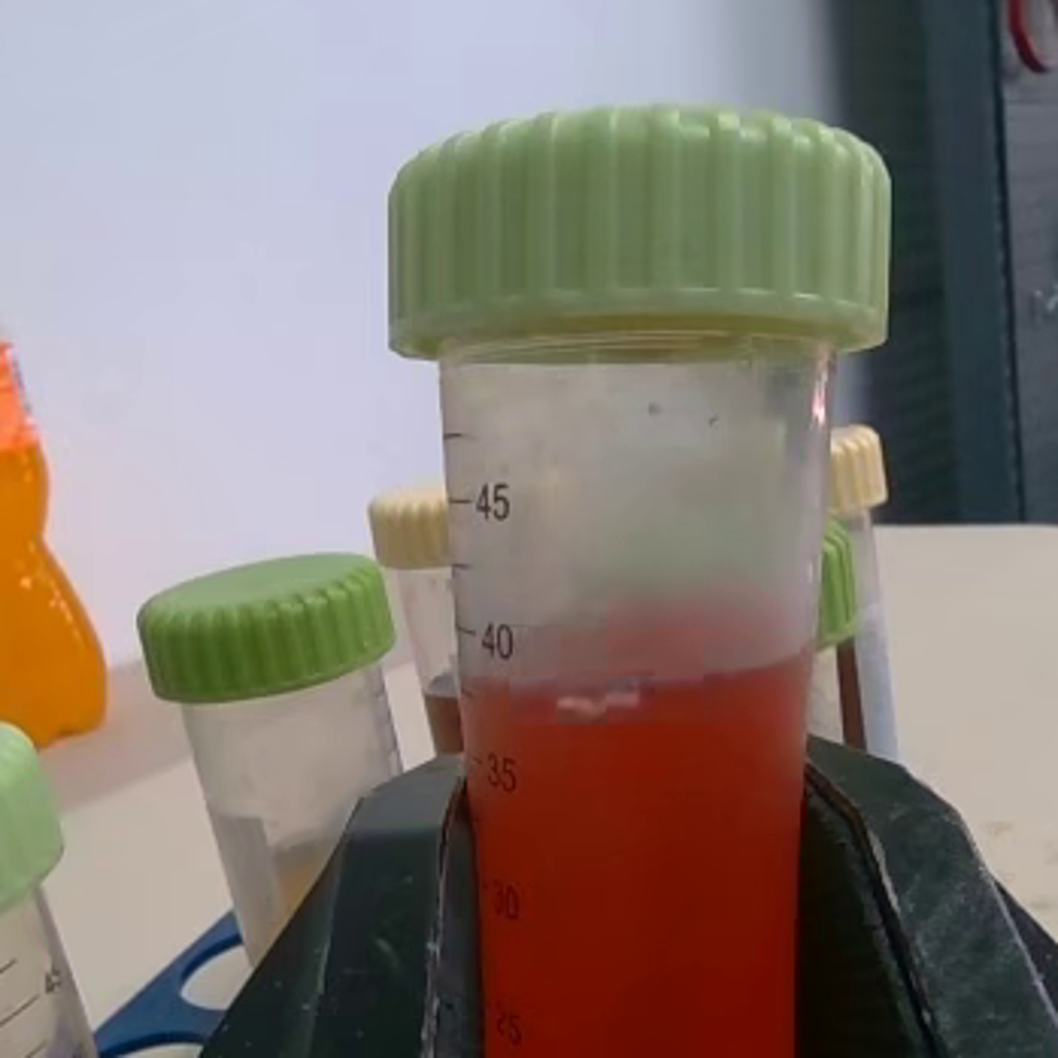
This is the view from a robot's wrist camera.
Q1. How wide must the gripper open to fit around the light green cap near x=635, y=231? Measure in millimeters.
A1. 14 millimeters

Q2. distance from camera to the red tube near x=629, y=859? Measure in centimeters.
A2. 7.6 centimeters

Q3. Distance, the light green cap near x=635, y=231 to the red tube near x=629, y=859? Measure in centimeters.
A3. 3.8 centimeters

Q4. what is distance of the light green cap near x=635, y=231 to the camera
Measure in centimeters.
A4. 6.5 centimeters

